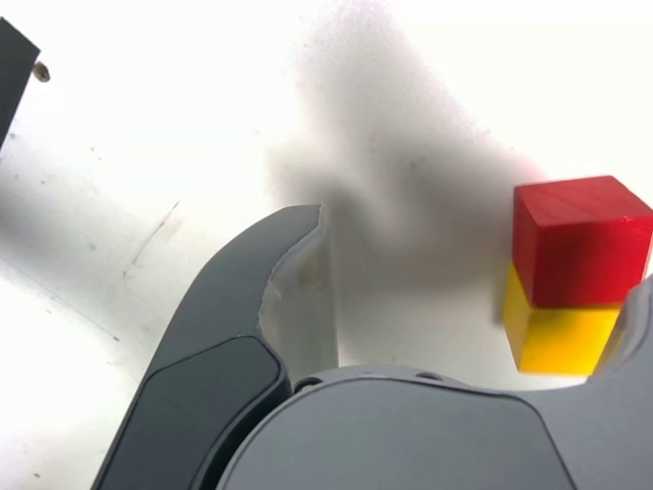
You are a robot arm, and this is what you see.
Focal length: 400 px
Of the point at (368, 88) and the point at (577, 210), the point at (577, 210) is higher.
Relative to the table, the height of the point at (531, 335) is 3.9 cm.
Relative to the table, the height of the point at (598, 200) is 2.1 cm.
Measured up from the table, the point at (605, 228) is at 3.7 cm.
